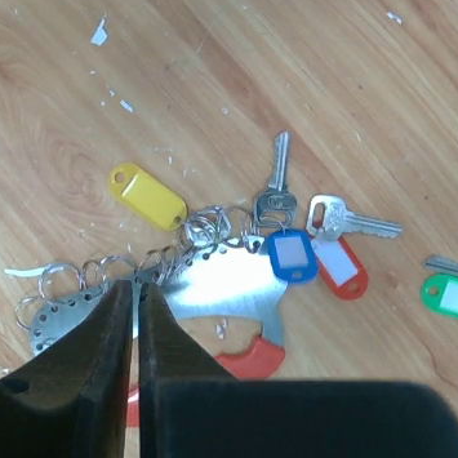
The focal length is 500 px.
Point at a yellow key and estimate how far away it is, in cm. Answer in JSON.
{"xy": [133, 187], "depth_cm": 28.1}
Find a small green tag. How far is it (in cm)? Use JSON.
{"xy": [449, 296], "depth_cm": 27.6}
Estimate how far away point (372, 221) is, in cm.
27.8
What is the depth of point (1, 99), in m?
0.282
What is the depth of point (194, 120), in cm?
27.9
